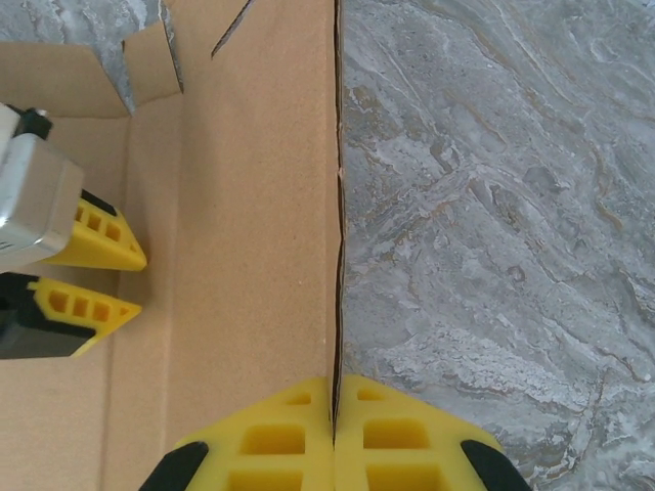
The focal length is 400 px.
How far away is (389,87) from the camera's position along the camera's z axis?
31.2 centimetres

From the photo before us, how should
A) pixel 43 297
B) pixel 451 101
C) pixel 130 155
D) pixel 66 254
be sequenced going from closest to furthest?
1. pixel 43 297
2. pixel 66 254
3. pixel 130 155
4. pixel 451 101

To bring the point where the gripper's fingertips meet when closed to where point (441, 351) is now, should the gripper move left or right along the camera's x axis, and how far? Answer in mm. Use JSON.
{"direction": "right", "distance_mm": 80}

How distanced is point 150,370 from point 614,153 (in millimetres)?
386

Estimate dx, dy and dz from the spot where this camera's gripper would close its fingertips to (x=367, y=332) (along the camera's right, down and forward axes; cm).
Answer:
(2.7, 2.6, 18.9)

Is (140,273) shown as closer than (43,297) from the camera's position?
No

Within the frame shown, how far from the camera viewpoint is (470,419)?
0.280 m

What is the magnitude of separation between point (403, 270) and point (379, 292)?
0.024 m

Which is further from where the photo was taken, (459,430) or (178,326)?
(178,326)

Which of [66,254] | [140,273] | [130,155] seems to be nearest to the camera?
[66,254]

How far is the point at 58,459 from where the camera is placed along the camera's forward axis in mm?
252

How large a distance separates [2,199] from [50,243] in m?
0.021

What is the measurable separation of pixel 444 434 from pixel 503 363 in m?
0.253

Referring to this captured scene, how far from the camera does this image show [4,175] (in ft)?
0.441

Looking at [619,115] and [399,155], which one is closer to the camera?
[399,155]

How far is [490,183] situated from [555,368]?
0.145 m

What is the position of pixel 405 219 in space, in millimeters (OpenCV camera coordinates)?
(57, -20, 297)

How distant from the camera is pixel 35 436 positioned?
25.3 centimetres

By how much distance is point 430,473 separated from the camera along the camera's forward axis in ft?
0.193

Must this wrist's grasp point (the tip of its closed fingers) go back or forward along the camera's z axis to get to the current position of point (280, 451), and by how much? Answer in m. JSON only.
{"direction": "back", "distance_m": 0.021}

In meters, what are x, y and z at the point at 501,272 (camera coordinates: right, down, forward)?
(0.129, 0.020, 0.298)

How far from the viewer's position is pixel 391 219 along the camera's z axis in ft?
0.972

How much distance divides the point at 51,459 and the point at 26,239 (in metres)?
0.193

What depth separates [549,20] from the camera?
0.334 meters

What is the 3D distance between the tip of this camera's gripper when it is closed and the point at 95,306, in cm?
17.2

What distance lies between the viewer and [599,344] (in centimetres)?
29.6

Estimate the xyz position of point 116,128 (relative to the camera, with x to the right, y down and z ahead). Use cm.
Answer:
(-16.0, -8.8, 29.8)
